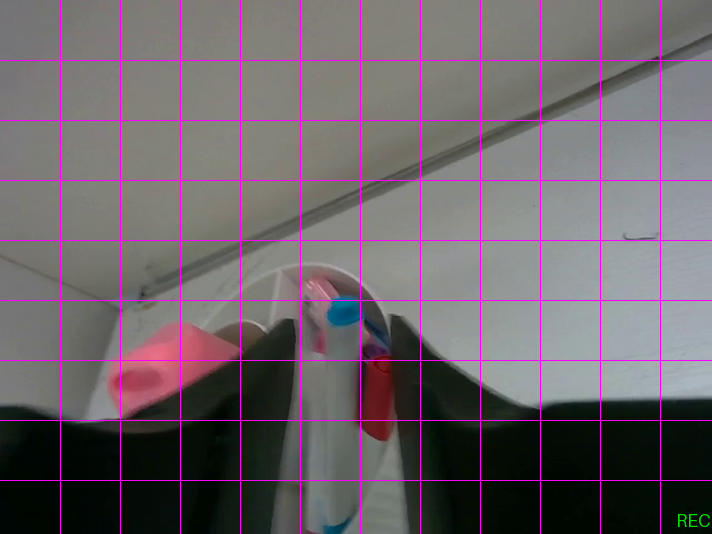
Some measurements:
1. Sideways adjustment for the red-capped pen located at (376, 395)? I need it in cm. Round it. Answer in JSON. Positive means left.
{"left_cm": -1}
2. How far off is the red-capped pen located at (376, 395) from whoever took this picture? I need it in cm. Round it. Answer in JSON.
{"result_cm": 16}
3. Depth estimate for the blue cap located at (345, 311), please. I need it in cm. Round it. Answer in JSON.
{"result_cm": 15}
